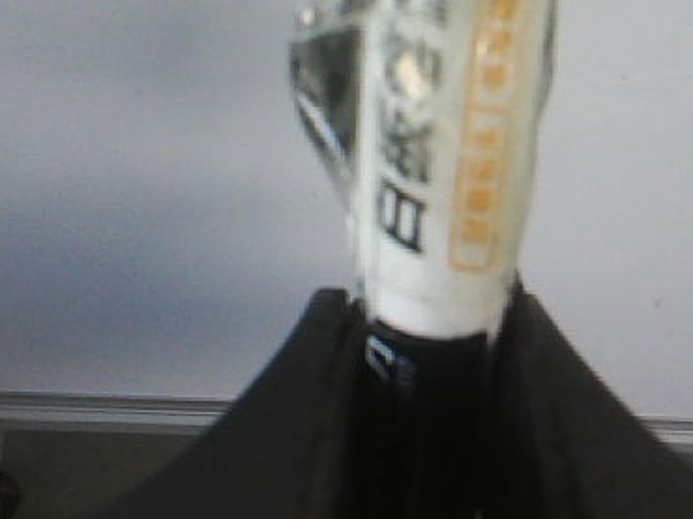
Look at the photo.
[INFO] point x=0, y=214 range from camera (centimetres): 22.8
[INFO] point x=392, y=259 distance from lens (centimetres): 9.2
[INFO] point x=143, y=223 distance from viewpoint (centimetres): 22.7
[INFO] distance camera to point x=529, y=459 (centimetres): 8.7
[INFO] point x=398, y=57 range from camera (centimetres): 8.3
